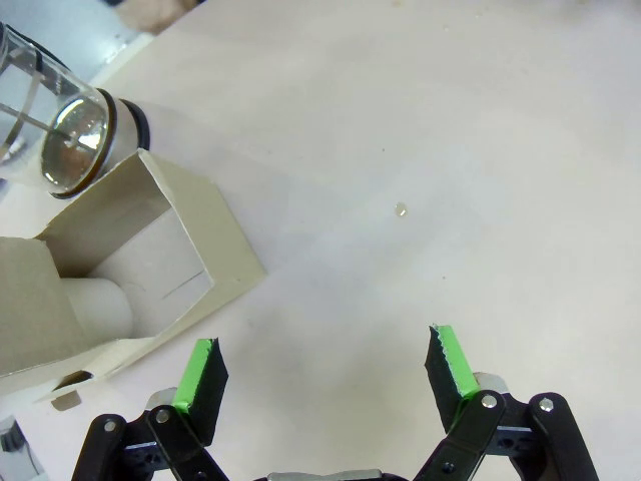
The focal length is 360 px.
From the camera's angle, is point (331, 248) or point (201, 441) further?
point (331, 248)

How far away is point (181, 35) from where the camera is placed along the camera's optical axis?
27.1 centimetres

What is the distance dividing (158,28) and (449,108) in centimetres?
27.4

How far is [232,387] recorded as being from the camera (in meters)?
0.242

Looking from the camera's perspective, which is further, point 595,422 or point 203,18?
point 203,18

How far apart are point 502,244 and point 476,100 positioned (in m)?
0.105

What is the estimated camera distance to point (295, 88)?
9.91 inches

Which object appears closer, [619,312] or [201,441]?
[201,441]

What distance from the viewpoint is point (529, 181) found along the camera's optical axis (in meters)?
0.224

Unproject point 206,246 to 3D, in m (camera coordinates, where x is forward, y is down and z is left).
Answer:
(0.174, 0.000, 0.056)

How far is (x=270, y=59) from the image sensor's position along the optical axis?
25.7 centimetres

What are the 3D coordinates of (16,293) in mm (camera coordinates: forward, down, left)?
(131, 23, 147)

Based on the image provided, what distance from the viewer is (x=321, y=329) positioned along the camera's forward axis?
0.777ft

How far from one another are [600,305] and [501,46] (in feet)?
0.699

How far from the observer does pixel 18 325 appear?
12.2cm

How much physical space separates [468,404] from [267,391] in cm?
17.6

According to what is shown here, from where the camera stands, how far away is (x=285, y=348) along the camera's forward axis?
239 millimetres

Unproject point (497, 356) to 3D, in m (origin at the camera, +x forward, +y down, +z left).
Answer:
(0.219, 0.075, -0.120)

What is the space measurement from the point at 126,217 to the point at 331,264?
145 millimetres

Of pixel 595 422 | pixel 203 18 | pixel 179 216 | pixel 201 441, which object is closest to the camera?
pixel 201 441

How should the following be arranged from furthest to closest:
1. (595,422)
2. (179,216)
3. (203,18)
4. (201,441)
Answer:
(203,18), (595,422), (179,216), (201,441)

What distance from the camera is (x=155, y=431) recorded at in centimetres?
8.7

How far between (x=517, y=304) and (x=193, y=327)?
0.228 meters
